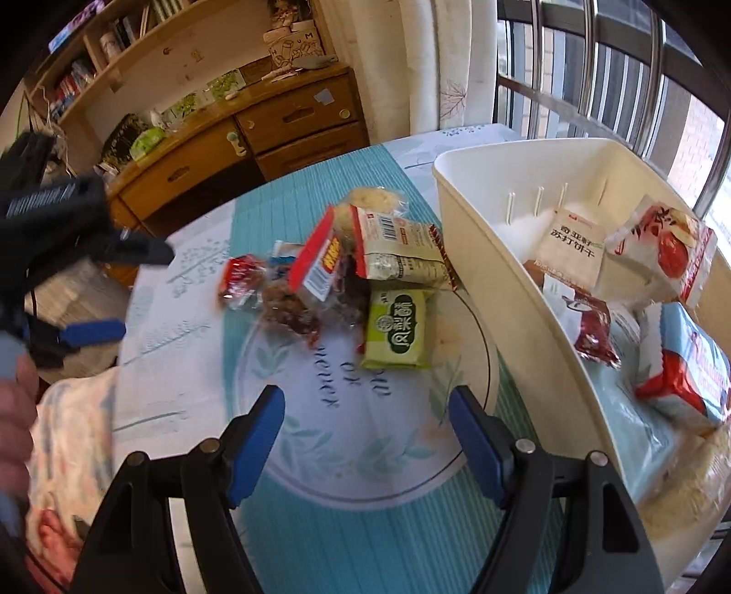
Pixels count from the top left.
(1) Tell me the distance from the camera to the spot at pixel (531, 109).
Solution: I'd estimate 35.1 cm.
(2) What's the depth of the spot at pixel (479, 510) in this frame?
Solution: Around 13.6 cm.
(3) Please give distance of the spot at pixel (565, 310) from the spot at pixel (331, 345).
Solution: I'd say 16.6 cm.
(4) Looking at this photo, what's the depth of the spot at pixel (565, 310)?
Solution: The camera is 12.4 cm from the spot at pixel (565, 310).
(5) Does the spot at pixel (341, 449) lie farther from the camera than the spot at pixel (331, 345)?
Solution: no
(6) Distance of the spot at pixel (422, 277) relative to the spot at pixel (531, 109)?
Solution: About 47.4 cm, straight-line.
